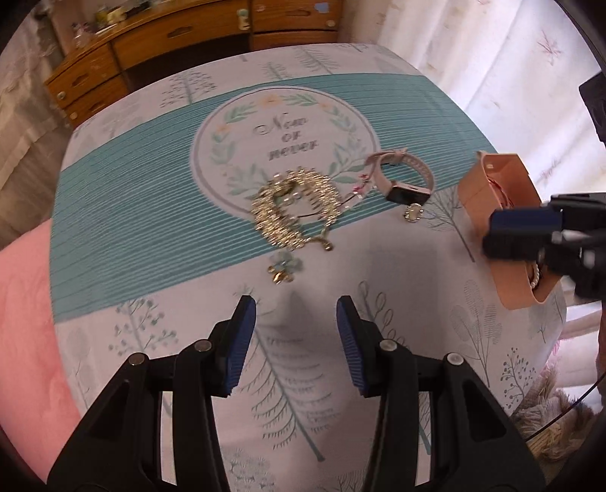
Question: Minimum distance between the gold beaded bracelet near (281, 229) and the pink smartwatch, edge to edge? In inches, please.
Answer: 1.5

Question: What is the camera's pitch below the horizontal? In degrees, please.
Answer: 71

